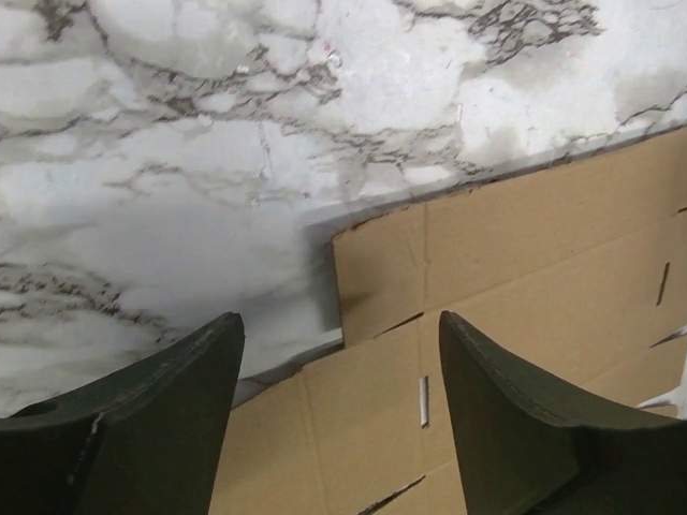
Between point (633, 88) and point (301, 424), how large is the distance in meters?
0.208

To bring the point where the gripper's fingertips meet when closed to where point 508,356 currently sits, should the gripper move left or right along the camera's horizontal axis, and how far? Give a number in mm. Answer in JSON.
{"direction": "right", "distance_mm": 39}

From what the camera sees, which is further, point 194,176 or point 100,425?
point 194,176

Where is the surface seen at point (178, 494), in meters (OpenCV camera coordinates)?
(-0.034, 0.049, 0.097)

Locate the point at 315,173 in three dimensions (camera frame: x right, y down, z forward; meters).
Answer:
(-0.009, -0.027, 0.150)

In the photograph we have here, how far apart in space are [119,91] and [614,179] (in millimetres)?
207

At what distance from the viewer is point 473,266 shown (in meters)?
0.189

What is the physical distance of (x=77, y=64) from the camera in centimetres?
11.4

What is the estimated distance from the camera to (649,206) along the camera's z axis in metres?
0.234

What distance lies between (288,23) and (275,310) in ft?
0.290

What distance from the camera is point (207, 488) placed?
11.6cm

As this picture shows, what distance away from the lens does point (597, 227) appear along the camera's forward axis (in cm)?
21.9

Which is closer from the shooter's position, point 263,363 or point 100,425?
point 100,425

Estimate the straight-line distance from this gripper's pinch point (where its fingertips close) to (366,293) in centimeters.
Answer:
2.3

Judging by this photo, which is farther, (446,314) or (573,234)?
(573,234)

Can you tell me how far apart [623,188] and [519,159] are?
0.231ft

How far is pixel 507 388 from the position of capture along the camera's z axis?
84mm

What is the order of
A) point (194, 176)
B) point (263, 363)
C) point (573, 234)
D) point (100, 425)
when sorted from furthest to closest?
1. point (573, 234)
2. point (263, 363)
3. point (194, 176)
4. point (100, 425)

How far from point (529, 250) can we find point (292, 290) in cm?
10.9

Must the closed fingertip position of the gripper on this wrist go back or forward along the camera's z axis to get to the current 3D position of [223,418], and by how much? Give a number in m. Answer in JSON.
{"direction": "back", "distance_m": 0.020}

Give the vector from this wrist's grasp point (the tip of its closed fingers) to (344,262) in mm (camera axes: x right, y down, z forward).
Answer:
(2, -19, 9)

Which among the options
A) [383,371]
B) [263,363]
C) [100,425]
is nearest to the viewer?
[100,425]

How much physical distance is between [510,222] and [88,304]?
0.155m

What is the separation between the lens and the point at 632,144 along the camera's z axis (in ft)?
0.718

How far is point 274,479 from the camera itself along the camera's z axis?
18.0 centimetres

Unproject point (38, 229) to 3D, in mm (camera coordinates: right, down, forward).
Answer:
(-78, -7, 120)

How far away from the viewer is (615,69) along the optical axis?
0.650ft
